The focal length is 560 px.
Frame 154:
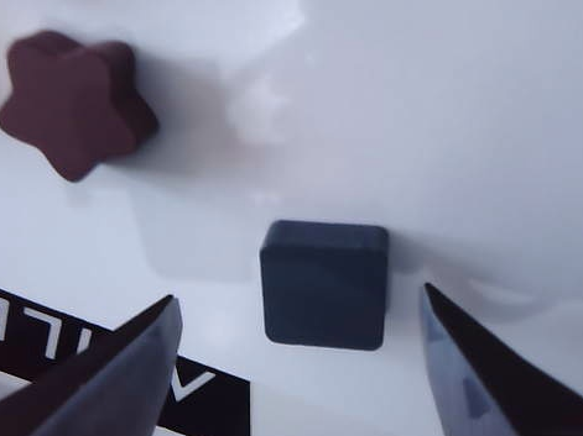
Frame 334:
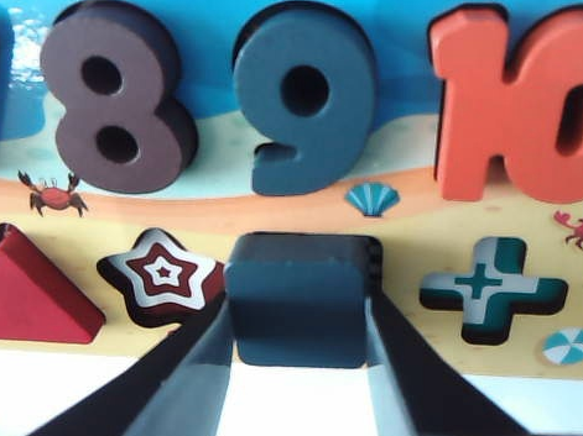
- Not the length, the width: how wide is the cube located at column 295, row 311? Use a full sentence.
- For the cube located at column 295, row 311, the width is 3.0 cm.
